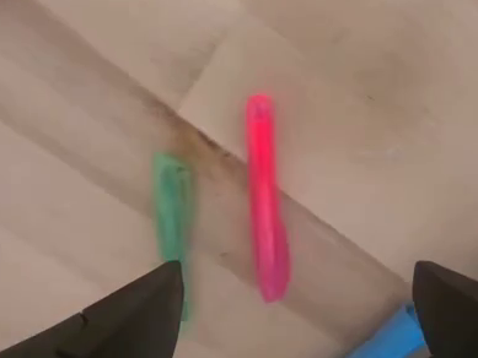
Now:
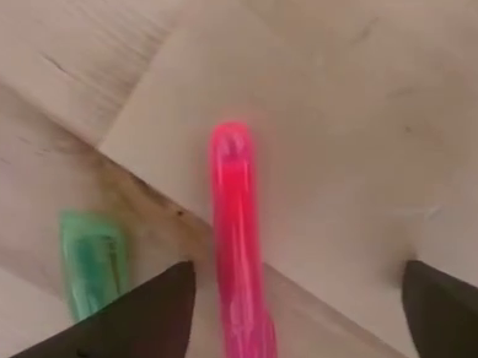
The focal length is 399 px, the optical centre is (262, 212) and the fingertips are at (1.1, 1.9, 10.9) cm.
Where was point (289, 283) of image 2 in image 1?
[299, 206]
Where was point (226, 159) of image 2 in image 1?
[255, 118]
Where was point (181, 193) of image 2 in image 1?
[228, 142]
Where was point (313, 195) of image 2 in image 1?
[313, 142]
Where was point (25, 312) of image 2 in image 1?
[125, 230]
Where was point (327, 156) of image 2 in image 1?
[320, 116]
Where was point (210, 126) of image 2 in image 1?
[246, 97]
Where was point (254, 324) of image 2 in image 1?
[275, 228]
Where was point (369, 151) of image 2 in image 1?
[347, 112]
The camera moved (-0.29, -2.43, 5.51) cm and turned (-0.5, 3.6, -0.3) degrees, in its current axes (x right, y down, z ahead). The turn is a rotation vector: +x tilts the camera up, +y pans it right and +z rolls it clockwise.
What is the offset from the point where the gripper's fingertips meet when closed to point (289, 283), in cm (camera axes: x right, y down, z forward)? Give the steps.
Same point in image 1: (299, 206)
Lens distortion: small
Without the rotation = (299, 206) rotated by (0.5, -3.6, 0.3) degrees = (274, 203)
Disparity in y = 203 - 283 = -80 px
Pixels from centre = 203 - 212 = -9 px
Depth = (focal length * move down - pixels from centre * move ahead) / disparity = (399 * (-2.43) - (-9) * 5.51) / (-80) = (-969.57 - (-49.59)) / (-80) = -919.98 / (-80) = 11.5 cm
Right of the camera = (x - centre x) * depth / focal length = (289 - 262) * 11.5 / 399 = 0.8 cm
Down from the camera = (y - centre y) * depth / focal length = (283 - 212) * 11.5 / 399 = 2.0 cm
Offset = (right, down, depth) - fingertips = (0.8, 2.0, 11.5) - (1.1, 1.9, 10.9) = (-0.3, 0.1, 0.6) cm
Would the fingertips close on that exact spot? yes
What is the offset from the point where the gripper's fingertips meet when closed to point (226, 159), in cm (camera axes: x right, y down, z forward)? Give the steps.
Same point in image 1: (255, 118)
Lens distortion: small
Without the rotation = (255, 118) rotated by (0.5, -3.6, 0.3) degrees = (230, 114)
Disparity in y = 114 - 159 = -45 px
Pixels from centre = 114 - 212 = -98 px
Depth = (focal length * move down - pixels from centre * move ahead) / disparity = (399 * (-2.43) - (-98) * 5.51) / (-45) = (-969.57 - (-539.98)) / (-45) = -429.59 / (-45) = 9.5 cm
Right of the camera = (x - centre x) * depth / focal length = (226 - 262) * 9.5 / 399 = -0.9 cm
Down from the camera = (y - centre y) * depth / focal length = (159 - 212) * 9.5 / 399 = -1.3 cm
Offset = (right, down, depth) - fingertips = (-0.9, -1.3, 9.5) - (1.1, 1.9, 10.9) = (-2.0, -3.2, -1.4) cm
Would the fingertips close on that exact spot? no
